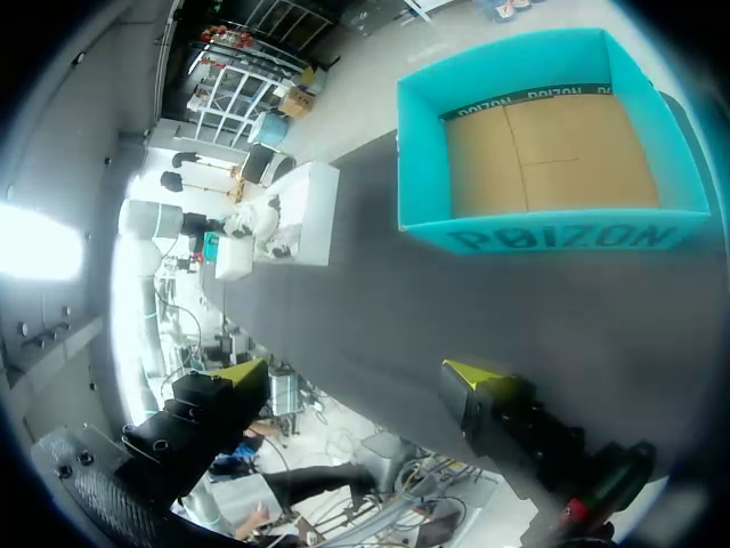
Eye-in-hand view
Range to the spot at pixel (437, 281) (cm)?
Looks like 41.6 centimeters.
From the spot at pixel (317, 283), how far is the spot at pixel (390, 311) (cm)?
28.3 centimeters or so.
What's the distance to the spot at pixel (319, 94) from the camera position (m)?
Approximately 2.612 meters.
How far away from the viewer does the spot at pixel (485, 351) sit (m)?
It's about 0.334 meters away.
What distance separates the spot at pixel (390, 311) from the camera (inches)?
It's 19.2 inches away.
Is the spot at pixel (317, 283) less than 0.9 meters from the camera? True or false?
True
